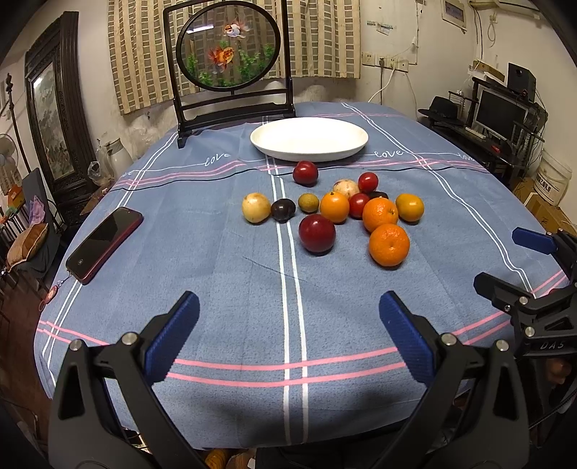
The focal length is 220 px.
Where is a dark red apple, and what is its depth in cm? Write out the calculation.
Position in the image: (317, 233)
Edge pixels: (317, 214), (317, 253)
Size in pixels = 253 - 214 = 39 px
Actual size ≈ 4.0 cm
Depth = focal length * actual size / size in pixels = 220 * 4.0 / 39 = 22.6 cm
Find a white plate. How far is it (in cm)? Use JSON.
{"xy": [295, 139], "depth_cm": 48.3}
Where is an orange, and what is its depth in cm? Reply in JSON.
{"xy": [389, 243], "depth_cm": 20.4}
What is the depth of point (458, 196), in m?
0.304
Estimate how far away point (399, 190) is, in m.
0.321
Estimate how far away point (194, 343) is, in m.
0.160
